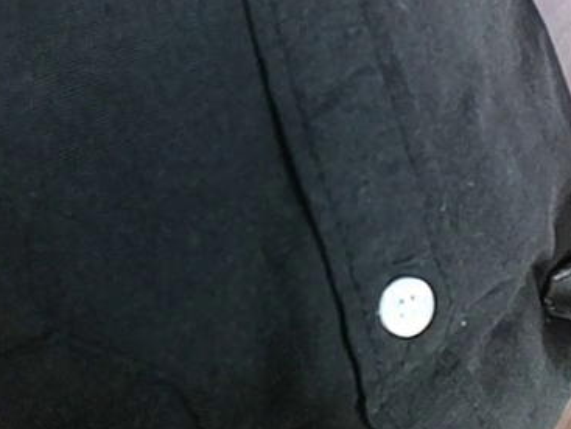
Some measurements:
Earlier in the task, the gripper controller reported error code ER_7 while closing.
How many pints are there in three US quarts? 6 pints
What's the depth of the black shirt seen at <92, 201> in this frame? From the viewpoint of this photo, the black shirt seen at <92, 201> is 0.082 m away.
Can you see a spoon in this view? No, there isn't one.
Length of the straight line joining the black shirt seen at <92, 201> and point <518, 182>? A string stretched from the black shirt seen at <92, 201> to point <518, 182> would measure 0.135 m.
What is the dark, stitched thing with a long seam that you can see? A black garment
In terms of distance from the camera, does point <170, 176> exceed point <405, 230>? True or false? false
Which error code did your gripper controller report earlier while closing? My gripper controller reported error code ER_7.
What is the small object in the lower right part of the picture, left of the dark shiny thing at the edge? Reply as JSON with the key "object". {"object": "button"}
